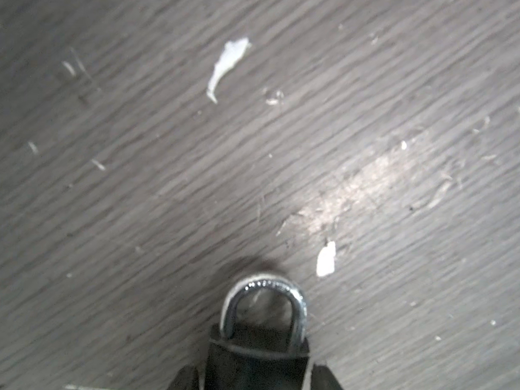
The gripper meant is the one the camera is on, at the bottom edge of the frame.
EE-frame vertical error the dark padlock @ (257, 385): Up: 6 mm.
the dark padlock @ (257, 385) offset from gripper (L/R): Right: 2 mm.
